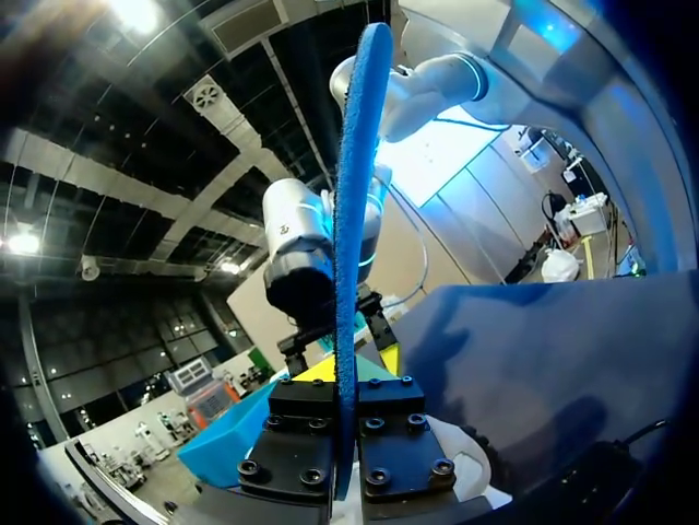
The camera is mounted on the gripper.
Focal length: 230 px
What is the depth value of the surface at [180, 236] (centimeters)?

592 cm

How far back from the lens is the surface at [427, 286] (centimeters)?

206 cm

Looking at this photo, what's the depth of the surface at [307, 382] (centimeters)?

8 cm

